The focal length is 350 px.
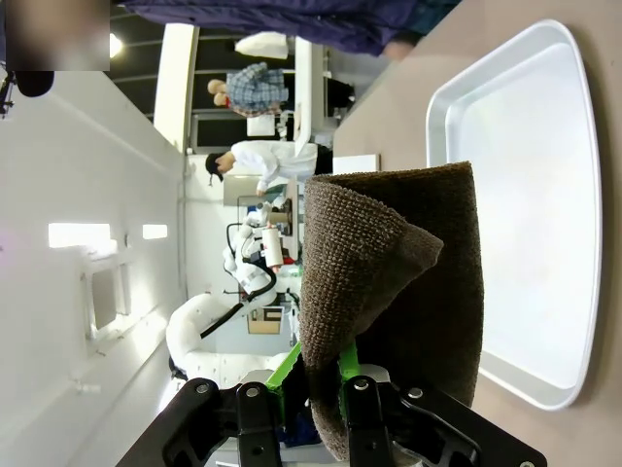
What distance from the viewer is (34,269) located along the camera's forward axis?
1825mm

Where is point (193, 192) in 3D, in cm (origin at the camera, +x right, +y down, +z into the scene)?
(-201.7, -82.9, 583.1)

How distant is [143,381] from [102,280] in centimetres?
139.1

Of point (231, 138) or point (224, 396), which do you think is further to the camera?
point (231, 138)

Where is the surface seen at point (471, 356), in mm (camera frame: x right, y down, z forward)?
(71, 51, 140)

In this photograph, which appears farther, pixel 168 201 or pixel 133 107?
pixel 168 201

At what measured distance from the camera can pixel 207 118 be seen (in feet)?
19.091

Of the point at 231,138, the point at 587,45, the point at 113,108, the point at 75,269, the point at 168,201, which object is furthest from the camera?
the point at 231,138

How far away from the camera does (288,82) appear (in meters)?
4.110

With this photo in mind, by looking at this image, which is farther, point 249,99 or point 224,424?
point 249,99

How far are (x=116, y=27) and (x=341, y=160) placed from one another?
22.707 feet

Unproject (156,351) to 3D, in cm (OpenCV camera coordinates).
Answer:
(-198.0, 142.6, 410.1)

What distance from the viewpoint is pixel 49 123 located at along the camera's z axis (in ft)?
6.370

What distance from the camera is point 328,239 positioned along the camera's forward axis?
11.4cm

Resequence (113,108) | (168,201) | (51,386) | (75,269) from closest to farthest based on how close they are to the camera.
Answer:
(51,386), (75,269), (113,108), (168,201)

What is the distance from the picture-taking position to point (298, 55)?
7.019 feet

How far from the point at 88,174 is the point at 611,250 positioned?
3.292 meters

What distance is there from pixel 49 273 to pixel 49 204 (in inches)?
19.28

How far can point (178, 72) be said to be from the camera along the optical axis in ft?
18.296

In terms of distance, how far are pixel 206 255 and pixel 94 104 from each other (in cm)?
359.7

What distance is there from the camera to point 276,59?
5495mm

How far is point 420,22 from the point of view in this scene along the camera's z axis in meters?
0.588

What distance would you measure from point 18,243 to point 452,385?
2434 millimetres
